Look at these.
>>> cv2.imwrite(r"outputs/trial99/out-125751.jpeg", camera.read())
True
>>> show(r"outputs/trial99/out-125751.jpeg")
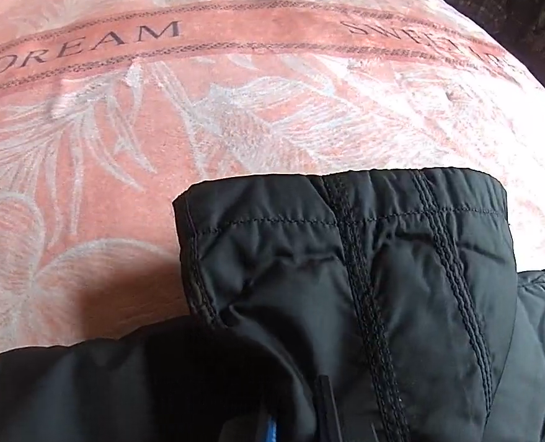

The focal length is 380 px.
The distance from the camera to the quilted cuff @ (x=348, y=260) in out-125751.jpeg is 14.1 cm.
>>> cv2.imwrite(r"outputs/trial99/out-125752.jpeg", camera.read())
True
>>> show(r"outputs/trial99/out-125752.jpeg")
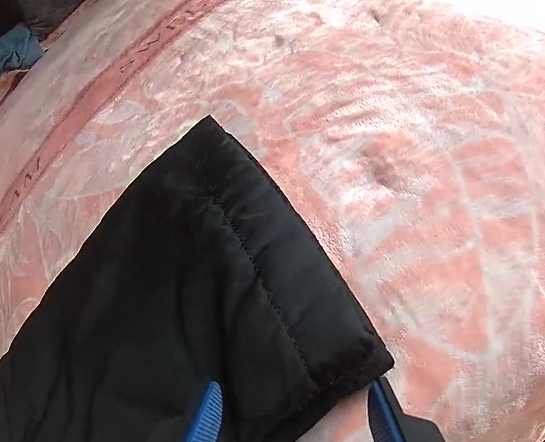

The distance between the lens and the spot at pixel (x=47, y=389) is 22.3 cm.
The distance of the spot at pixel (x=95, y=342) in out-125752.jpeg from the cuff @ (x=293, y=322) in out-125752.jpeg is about 14.2 cm.
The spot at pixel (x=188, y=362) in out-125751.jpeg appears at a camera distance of 13.1 cm.
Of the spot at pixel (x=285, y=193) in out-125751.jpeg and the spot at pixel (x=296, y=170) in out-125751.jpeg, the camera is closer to the spot at pixel (x=285, y=193) in out-125751.jpeg.
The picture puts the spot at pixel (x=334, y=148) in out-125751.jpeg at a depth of 24.7 cm.
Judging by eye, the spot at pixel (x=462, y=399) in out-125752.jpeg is 13.3 cm from the camera.
